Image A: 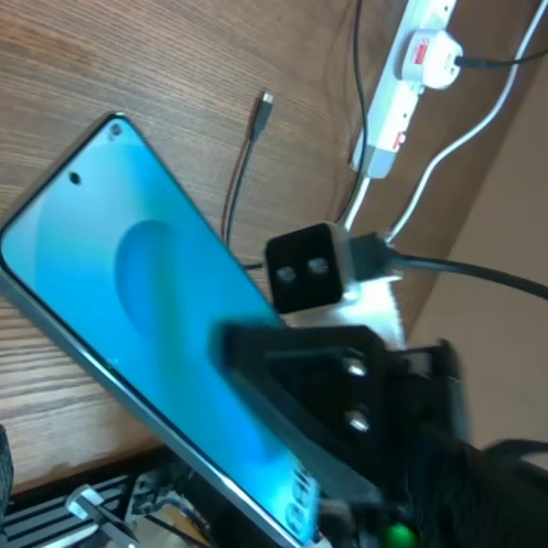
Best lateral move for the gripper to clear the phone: right.
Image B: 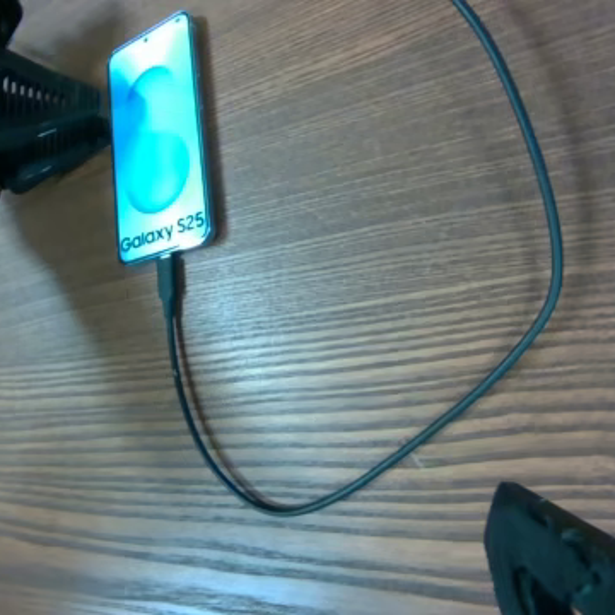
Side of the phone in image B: left.
